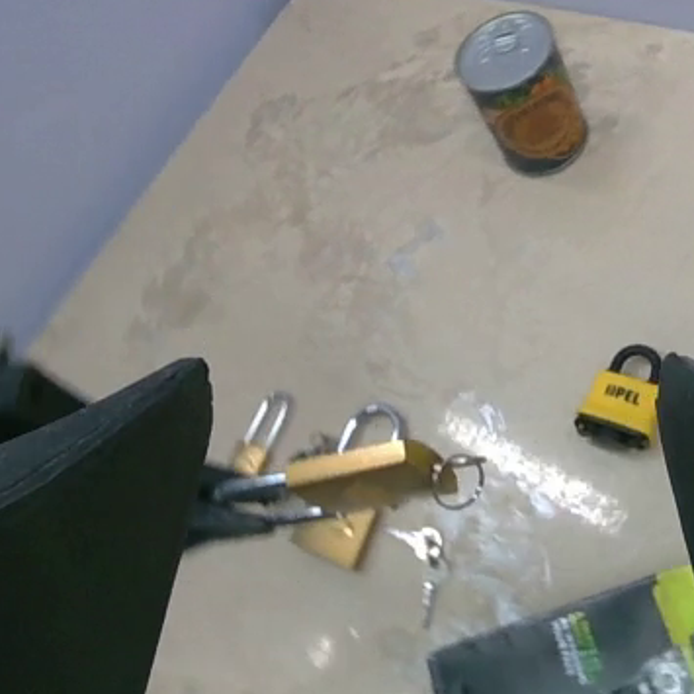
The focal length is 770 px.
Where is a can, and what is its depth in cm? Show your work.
Pixel: (511, 71)
Edge pixels: (489, 20), (562, 167)
Size in pixels = √((562 - 489)² + (167 - 20)²) = 164 px
Physical size ≈ 12.5 cm
Depth = focal length × physical size / size in pixels = 770 × 12.5 / 164 = 58.7 cm
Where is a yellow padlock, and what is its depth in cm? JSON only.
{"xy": [620, 409], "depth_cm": 47.7}
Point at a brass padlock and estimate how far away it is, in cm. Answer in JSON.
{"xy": [337, 540], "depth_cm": 52.7}
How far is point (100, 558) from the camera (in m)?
0.101
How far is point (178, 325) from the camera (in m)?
0.706
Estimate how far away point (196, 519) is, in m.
0.303
